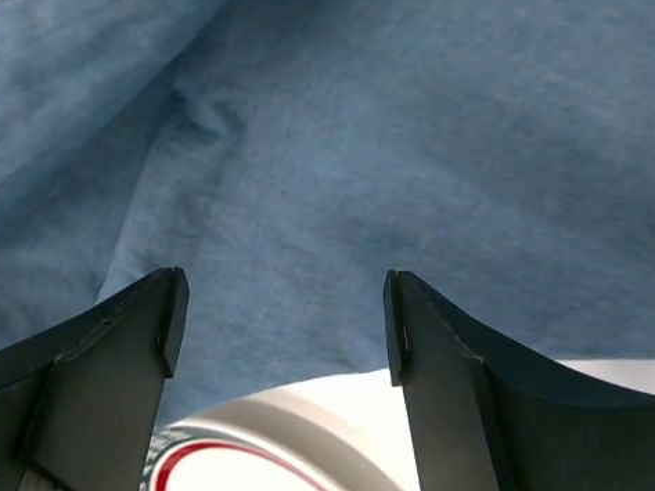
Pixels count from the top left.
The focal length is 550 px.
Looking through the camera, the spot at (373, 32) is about 18 cm away.
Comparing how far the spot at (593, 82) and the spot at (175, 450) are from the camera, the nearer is the spot at (593, 82).
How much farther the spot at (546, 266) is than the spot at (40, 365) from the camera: 10 cm.
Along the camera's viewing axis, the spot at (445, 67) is 17 cm out.
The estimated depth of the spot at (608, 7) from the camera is 15 cm.
